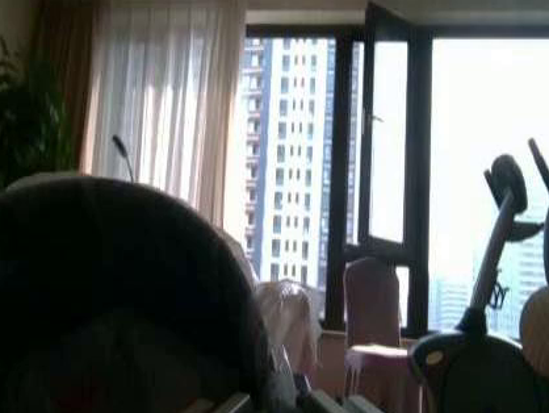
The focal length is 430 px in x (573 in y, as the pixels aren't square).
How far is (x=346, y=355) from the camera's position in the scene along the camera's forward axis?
288.7cm

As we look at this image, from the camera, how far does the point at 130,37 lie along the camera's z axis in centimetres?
356.1

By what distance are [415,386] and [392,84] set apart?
1.82 meters

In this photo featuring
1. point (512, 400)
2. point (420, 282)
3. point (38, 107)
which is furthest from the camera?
point (420, 282)

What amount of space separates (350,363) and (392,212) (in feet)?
3.44

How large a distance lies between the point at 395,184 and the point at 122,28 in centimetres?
243.2

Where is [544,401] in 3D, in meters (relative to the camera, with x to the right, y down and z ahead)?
(1.332, 0.727, 2.161)

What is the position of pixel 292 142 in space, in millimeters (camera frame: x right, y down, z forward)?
(132, -378, 3483)

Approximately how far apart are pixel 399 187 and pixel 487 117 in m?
0.80

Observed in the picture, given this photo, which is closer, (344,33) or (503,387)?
(503,387)

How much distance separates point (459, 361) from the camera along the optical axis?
2.21 metres

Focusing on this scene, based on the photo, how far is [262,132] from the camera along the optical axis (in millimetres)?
3497

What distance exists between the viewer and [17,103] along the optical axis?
2.58 meters

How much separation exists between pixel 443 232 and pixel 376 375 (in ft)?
4.02

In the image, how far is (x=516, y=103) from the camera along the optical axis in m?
3.48

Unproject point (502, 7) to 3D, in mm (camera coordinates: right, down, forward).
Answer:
(1720, -1126, 3459)

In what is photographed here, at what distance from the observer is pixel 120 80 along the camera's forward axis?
3.50 meters

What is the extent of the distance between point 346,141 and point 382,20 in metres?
0.73

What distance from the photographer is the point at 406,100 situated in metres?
3.53

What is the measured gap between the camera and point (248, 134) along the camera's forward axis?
3.50 metres

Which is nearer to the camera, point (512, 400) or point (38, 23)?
point (512, 400)

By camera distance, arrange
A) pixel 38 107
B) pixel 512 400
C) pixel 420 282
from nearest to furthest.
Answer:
pixel 512 400 < pixel 38 107 < pixel 420 282

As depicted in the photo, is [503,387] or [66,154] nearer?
[503,387]
